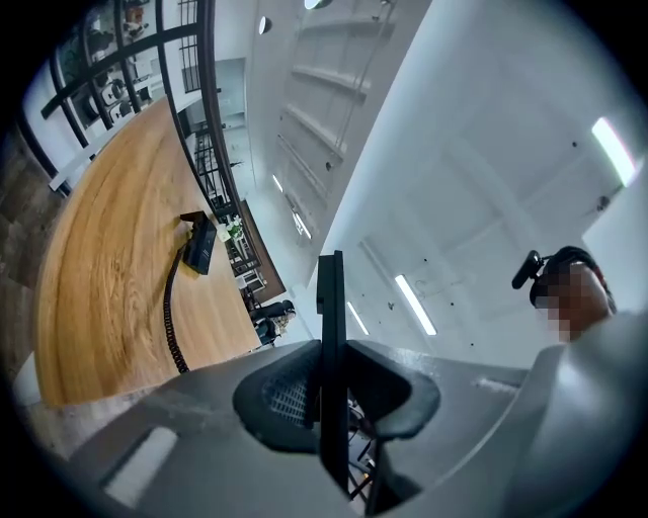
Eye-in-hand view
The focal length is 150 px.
Measured from the camera, the point at 382,207 is 2.79 m away.
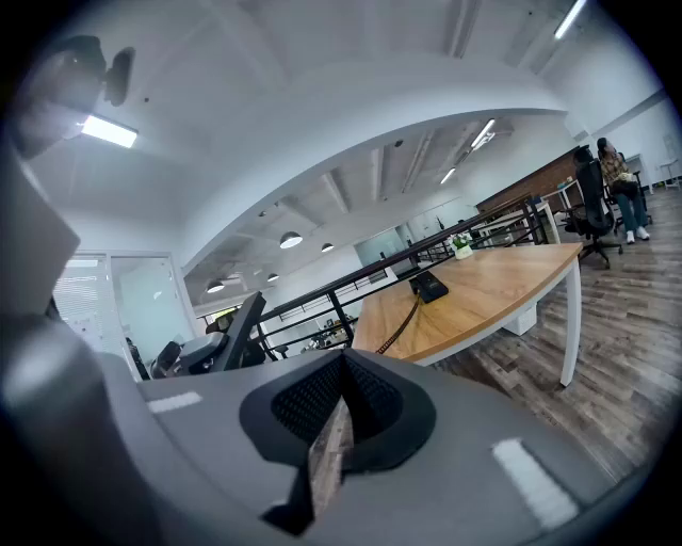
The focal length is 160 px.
Measured from the camera, the point at 419,208 is 6.55 m away.
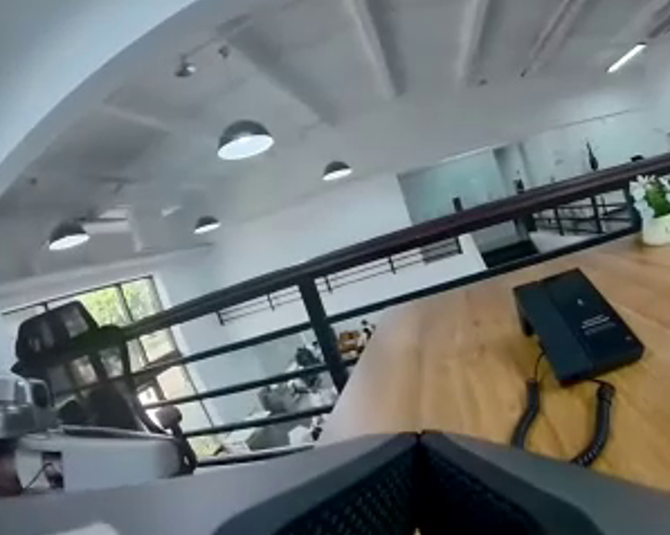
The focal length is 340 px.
Measured from the camera, the point at 232,203 is 6.89 m away.
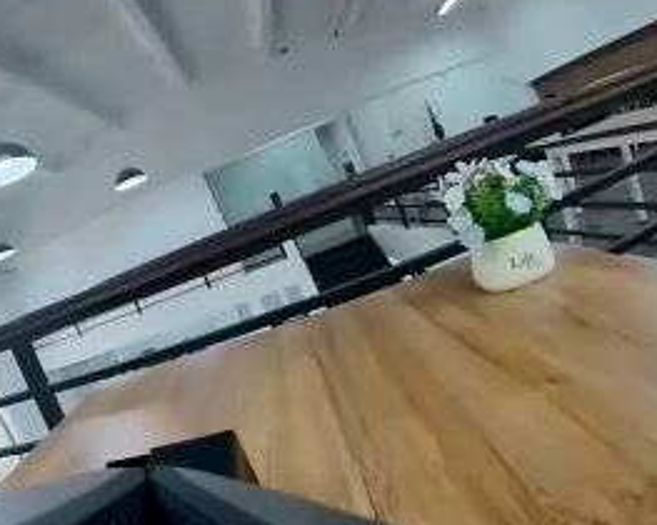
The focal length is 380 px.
Measured from the camera, the point at 133,158 is 5.71 m away.
